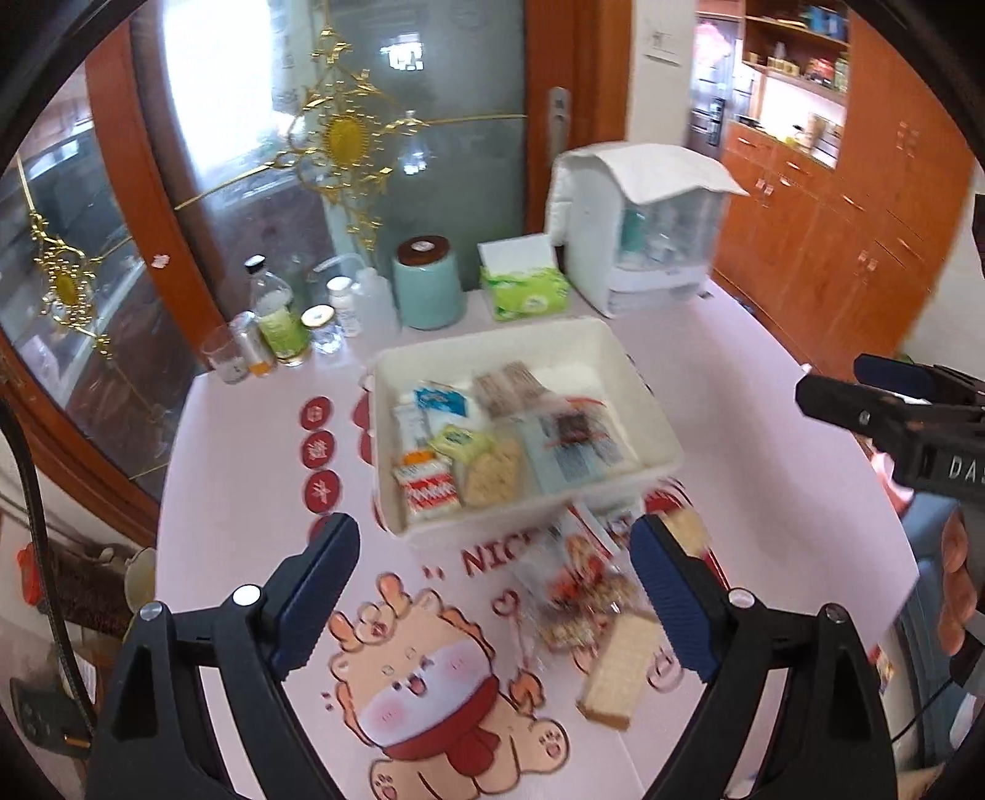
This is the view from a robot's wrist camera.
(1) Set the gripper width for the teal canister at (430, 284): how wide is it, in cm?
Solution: 10.2 cm.
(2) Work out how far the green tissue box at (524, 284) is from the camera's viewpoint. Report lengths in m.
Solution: 0.584 m.
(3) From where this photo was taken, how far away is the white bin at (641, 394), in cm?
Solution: 41.9 cm.
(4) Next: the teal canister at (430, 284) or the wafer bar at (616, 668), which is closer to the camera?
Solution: The wafer bar.
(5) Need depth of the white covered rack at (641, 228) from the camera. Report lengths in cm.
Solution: 49.8 cm.
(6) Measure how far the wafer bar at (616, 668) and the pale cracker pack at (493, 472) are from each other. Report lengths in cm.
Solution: 25.0 cm.
